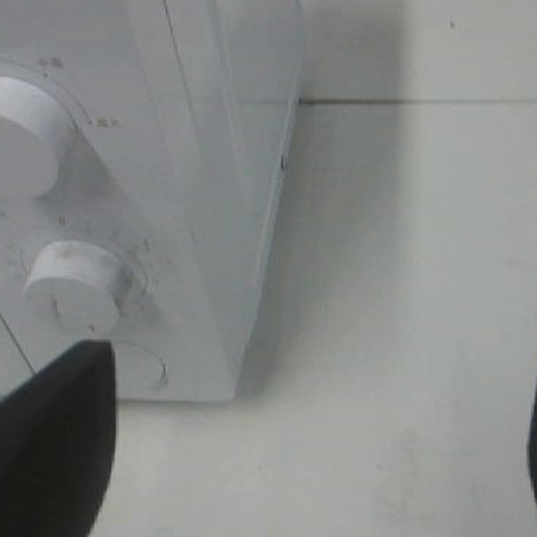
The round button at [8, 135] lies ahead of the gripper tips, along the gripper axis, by twelve centimetres.
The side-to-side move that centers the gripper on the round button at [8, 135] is nine centimetres left.
